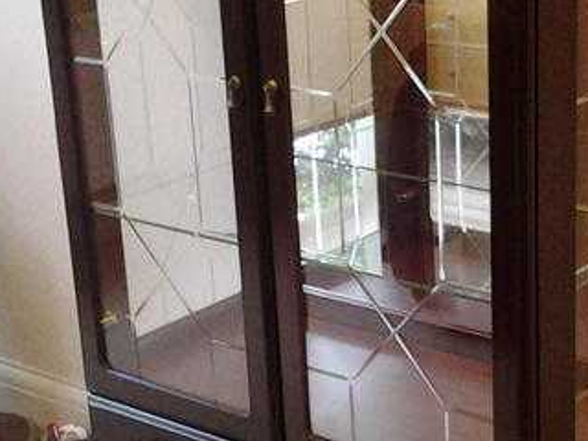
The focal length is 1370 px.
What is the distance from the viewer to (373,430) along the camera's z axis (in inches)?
70.9

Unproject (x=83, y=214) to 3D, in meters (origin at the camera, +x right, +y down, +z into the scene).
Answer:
(-0.31, -0.01, 2.06)

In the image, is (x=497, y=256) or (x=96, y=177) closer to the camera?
(x=497, y=256)

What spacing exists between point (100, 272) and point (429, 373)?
58 cm

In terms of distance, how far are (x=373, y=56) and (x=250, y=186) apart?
247 mm

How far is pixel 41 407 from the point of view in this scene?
9.92 ft

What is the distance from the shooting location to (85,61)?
6.51ft

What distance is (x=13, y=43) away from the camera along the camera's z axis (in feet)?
9.02

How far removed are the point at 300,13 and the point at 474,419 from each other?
0.54 meters

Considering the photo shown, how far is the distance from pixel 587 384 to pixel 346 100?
46 cm

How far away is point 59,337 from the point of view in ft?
9.65

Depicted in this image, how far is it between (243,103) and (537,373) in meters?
0.51

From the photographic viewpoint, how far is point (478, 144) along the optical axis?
158 centimetres

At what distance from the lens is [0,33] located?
2768mm

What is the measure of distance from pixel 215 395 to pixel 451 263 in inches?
18.3

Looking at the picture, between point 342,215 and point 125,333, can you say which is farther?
point 125,333

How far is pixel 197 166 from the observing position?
191cm

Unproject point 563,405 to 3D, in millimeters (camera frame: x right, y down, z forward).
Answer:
(322, 221, 1625)

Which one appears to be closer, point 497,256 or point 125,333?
point 497,256

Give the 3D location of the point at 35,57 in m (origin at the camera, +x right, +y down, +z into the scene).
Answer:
(-0.50, -0.32, 2.72)

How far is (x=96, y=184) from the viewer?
6.71 ft
